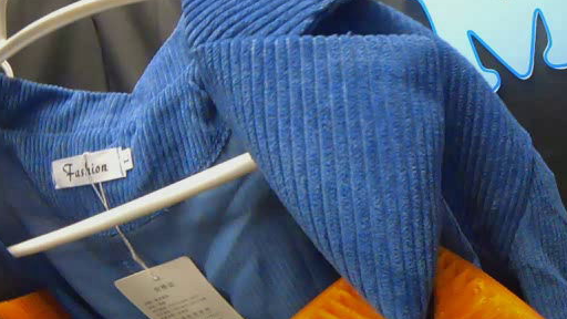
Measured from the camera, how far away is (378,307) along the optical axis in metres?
0.098

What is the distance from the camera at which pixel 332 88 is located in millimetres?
96

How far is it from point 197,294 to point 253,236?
50 millimetres

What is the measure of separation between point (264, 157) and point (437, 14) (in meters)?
0.559

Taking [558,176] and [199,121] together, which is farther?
[558,176]

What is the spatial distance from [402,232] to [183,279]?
11.8cm

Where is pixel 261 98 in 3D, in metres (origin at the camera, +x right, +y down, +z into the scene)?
(-0.006, -0.019, 0.100)

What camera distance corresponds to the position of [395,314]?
9.4 cm

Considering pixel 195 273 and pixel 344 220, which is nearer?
pixel 344 220

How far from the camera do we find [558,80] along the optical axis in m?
0.430

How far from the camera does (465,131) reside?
11.4cm

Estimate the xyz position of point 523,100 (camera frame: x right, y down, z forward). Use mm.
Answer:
(388, -99, 476)

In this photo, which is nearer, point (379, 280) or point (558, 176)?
point (379, 280)

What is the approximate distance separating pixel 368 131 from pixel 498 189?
0.217ft

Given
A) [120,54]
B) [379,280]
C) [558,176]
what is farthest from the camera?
[120,54]

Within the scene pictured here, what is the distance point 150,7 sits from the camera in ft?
2.903

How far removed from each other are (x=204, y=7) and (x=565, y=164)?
1.993ft

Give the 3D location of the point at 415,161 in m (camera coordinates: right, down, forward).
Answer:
(0.037, 0.001, 0.095)

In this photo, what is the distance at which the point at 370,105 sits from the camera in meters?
0.095

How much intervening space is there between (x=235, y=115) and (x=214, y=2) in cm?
4.2

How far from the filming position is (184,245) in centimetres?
16.4

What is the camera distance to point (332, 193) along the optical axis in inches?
3.85

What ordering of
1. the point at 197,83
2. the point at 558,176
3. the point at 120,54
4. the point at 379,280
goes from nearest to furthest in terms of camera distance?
the point at 379,280 < the point at 197,83 < the point at 558,176 < the point at 120,54
